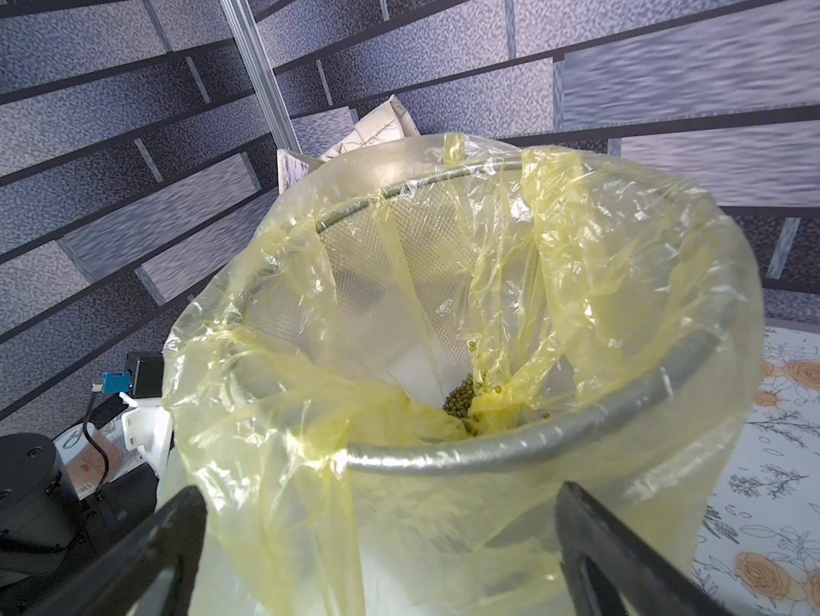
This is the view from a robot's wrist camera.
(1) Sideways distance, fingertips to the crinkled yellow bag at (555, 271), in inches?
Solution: Right 4.6 in
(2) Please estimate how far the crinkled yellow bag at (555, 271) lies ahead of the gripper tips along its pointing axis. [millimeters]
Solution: 156 mm
